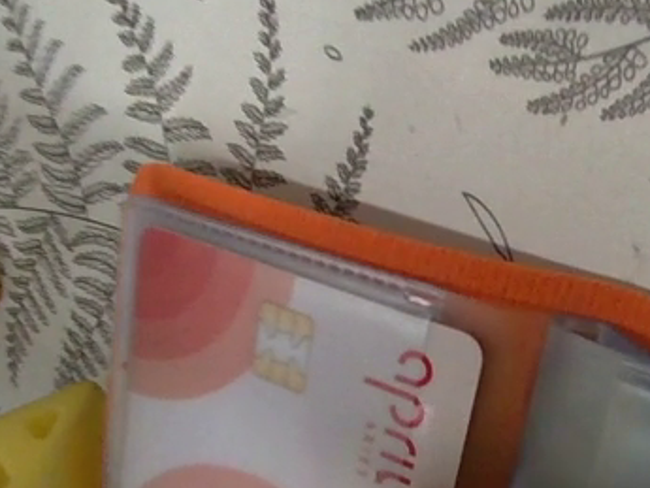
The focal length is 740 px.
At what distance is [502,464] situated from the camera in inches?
3.43

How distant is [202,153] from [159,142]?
1.1 centimetres

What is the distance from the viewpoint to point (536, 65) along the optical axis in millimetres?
88

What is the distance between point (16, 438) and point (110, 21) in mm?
74

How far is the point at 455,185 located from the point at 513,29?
0.069ft

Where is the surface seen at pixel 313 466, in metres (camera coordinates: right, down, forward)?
(-0.001, 0.030, 0.100)

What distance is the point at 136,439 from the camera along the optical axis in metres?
0.118

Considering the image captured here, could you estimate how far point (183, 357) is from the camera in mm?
109

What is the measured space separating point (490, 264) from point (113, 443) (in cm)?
7.1

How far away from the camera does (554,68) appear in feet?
0.283

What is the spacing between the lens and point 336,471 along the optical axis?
0.098 m

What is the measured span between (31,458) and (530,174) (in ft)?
0.297

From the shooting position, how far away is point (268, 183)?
4.65 inches

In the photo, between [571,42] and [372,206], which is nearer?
[571,42]

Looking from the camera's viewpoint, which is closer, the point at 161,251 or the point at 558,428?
the point at 558,428

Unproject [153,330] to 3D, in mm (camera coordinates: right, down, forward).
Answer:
(-25, 13, 112)

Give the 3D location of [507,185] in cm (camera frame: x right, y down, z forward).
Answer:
(2.3, -0.7, 9.2)

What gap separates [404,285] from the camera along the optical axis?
0.089m

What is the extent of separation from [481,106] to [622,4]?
0.82 inches

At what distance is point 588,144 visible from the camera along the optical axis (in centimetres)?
8.5

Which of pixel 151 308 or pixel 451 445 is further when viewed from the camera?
pixel 151 308
